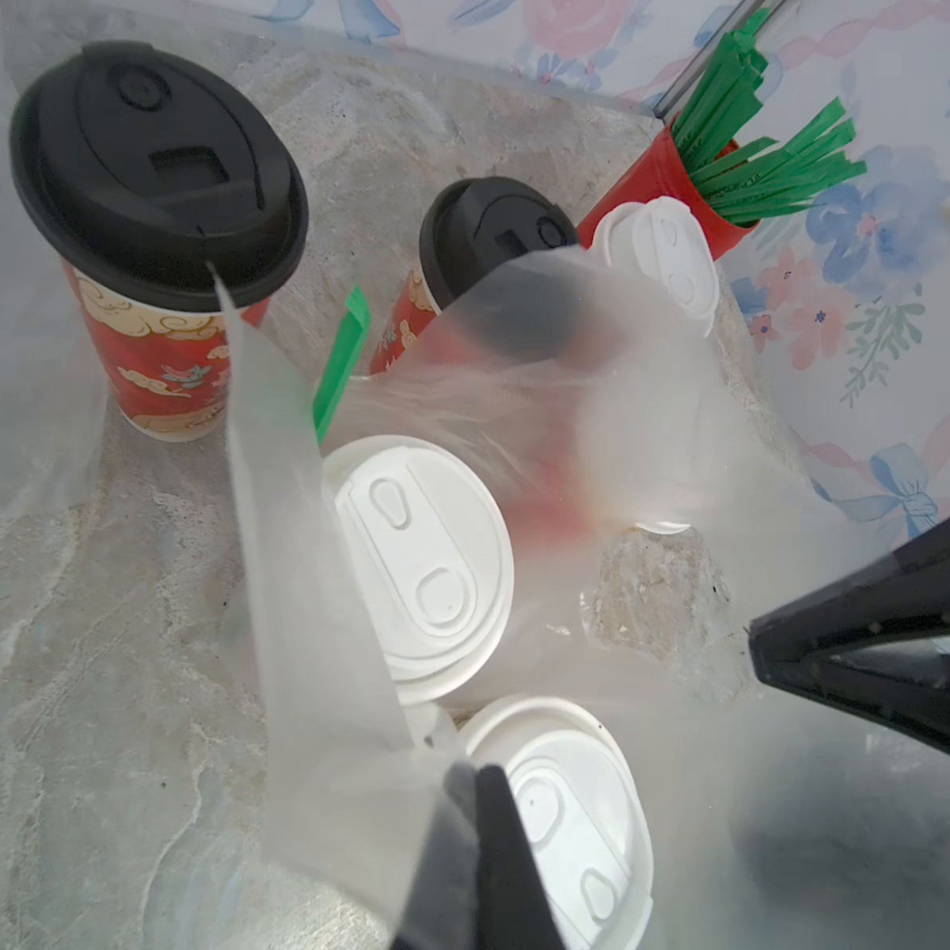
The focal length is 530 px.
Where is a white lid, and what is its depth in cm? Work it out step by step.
Position in the image: (651, 239)
Edge pixels: (613, 210), (720, 288)
Apparent size = √((720 - 613)² + (288 - 210)²) = 132 px
Actual size ≈ 7.6 cm
Distance from the camera = focal length · actual size / apparent size = 530 · 7.6 / 132 = 30.5 cm
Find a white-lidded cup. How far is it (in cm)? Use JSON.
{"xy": [419, 516], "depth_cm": 18.8}
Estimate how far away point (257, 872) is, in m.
0.28
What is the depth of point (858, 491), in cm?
66.6
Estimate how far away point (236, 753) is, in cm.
29.0
